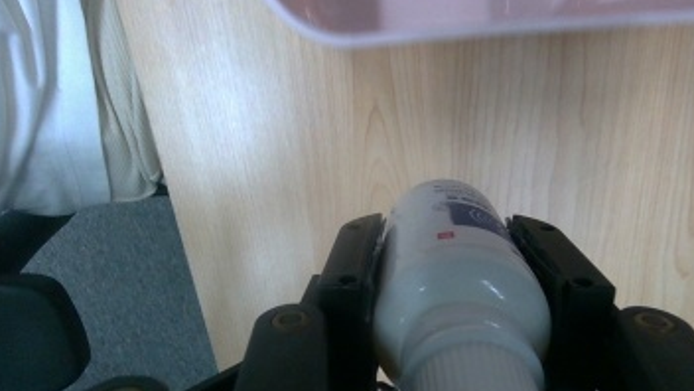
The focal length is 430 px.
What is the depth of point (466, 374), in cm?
6.1
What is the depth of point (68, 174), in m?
0.288
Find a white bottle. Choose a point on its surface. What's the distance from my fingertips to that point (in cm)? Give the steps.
Where the fingertips would meet: at (437, 257), depth ≈ 11.2 cm
White bottle: at (460, 293), depth ≈ 7.2 cm
Ahead = object depth − fingertip depth = 7.2 − 11.2 = -4.0 cm
Right of the fingertips ≈ 0.1 cm
Down from the fingertips ≈ 0.4 cm
Distance = √(ahead² + right² + down²) = √((-4.0)² + 0.1² + 0.4²) = 4.0 cm
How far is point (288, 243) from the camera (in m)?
0.275
